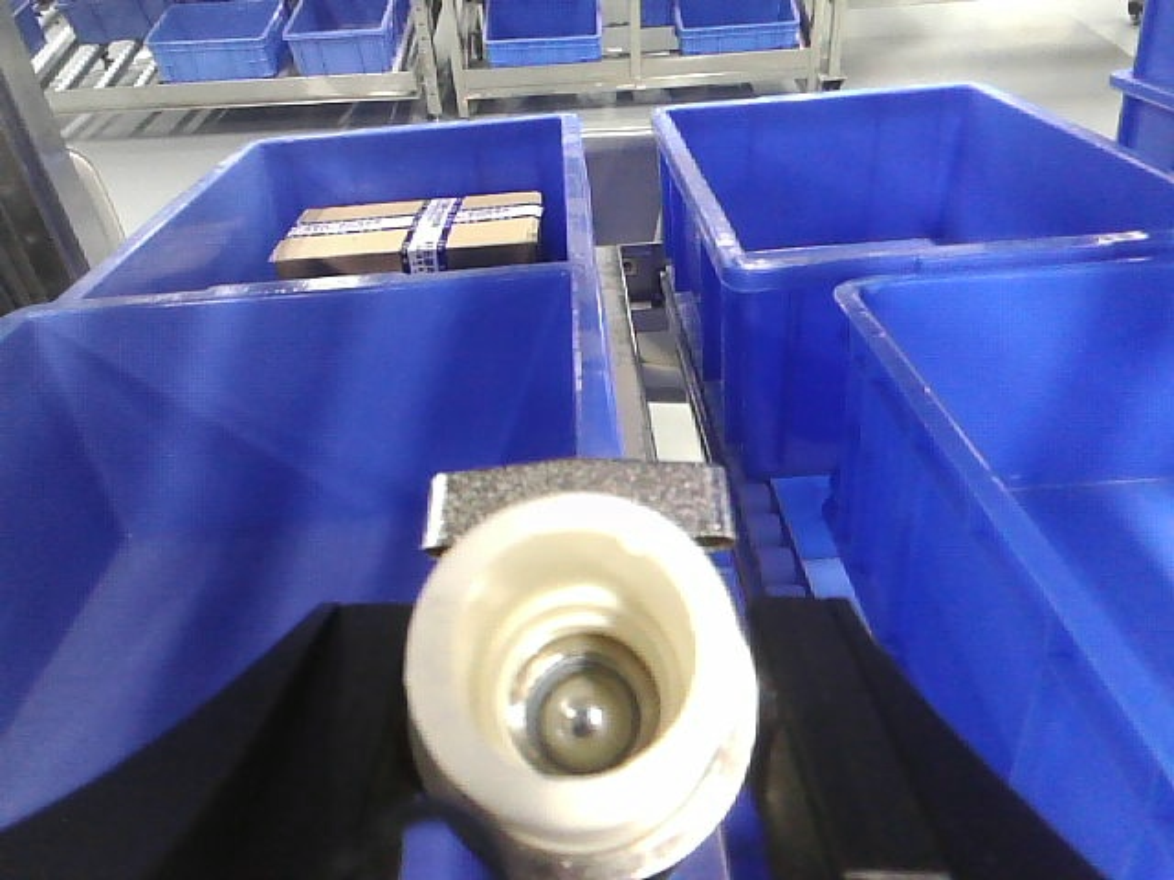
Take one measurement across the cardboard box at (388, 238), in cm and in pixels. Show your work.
Real size ≈ 23.8 cm
Opposite edges: (275, 248), (538, 226)
Apparent size = sqrt((538 - 275)^2 + (248 - 226)^2) = 264 px
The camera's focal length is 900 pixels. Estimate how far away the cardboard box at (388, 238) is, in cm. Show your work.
Depth = focal length * real size / apparent size = 900 * 23.8 / 264 = 81.1 cm
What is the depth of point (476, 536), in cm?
10.4
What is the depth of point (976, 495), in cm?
34.1
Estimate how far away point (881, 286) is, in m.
0.51
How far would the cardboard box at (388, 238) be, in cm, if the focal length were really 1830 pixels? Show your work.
Depth = focal length * real size / apparent size = 1830 * 23.8 / 264 = 165.0 cm
